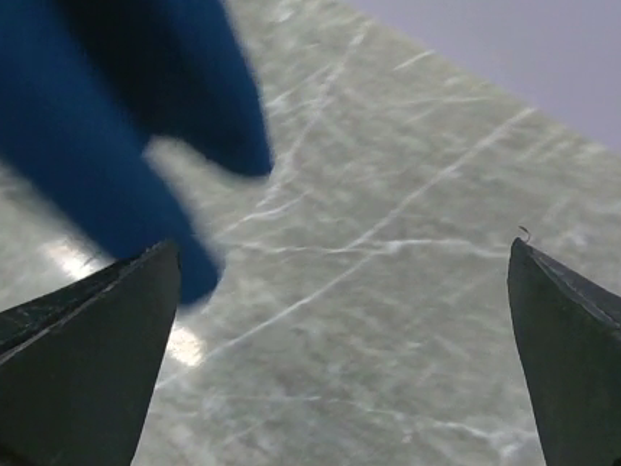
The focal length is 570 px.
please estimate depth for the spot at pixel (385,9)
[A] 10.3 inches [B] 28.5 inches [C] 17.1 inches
[B]
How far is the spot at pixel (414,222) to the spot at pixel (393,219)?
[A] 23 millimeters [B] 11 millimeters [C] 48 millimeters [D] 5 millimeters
[A]
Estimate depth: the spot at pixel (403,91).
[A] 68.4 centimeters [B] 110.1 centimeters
[A]
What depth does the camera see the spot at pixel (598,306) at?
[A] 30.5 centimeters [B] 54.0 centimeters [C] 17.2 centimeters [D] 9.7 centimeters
[D]
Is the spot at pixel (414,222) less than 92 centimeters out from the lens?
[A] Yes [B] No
[A]
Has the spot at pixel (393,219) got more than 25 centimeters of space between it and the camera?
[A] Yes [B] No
[A]
